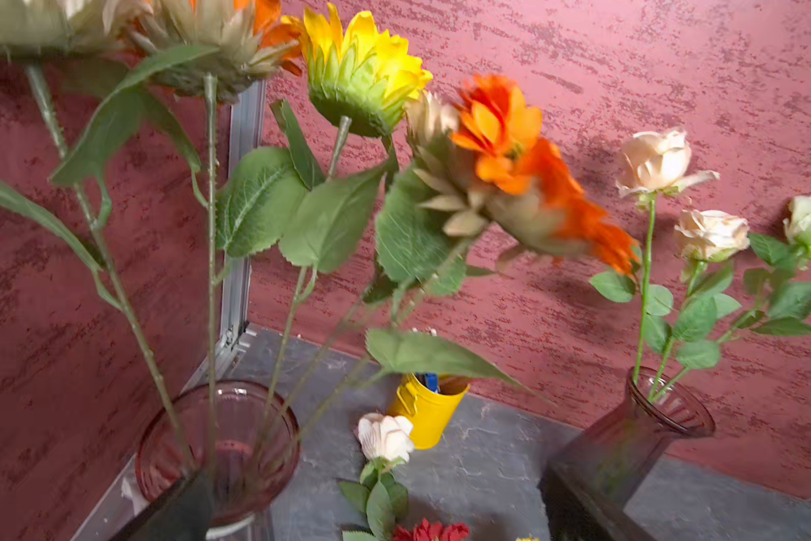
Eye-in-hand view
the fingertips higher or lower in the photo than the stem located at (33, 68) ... lower
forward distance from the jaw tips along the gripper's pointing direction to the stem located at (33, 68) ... 11 cm
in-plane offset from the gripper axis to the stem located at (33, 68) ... left by 15 cm; up by 10 cm
